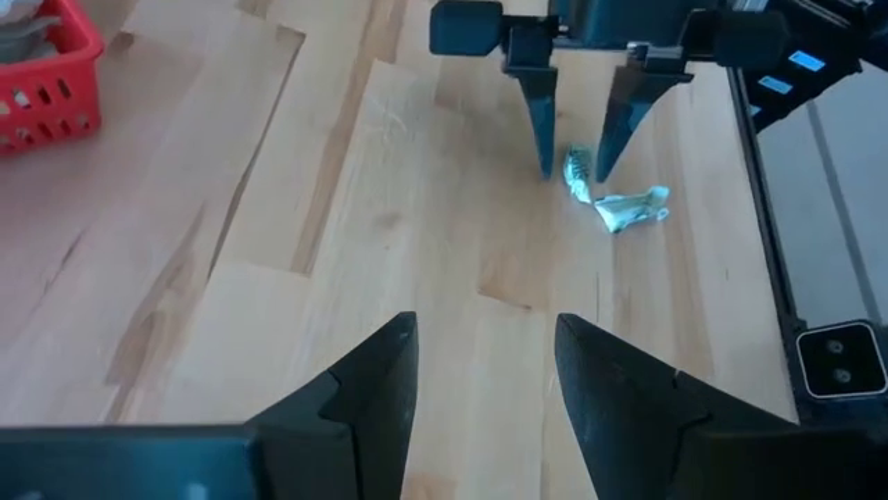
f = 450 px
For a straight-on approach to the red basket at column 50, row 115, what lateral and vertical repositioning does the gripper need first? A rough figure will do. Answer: Left 18 cm, then up 5 cm
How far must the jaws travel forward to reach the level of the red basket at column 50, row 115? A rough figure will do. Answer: 10 cm
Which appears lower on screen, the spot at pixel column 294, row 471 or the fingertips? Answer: The spot at pixel column 294, row 471
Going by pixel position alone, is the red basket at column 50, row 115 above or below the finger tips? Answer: Above
